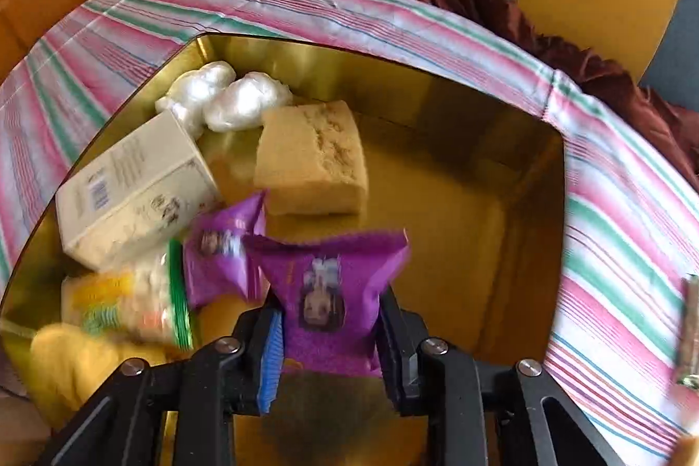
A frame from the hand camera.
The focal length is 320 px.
The sponge at pixel x=309, y=152 is at a depth of 17.1 cm.
To fit around the sponge at pixel x=309, y=152, the fingers should spread 5.7 cm.
Looking at the snack packet at pixel x=139, y=297 and the purple packet at pixel x=330, y=283, the camera sits closer to the purple packet.
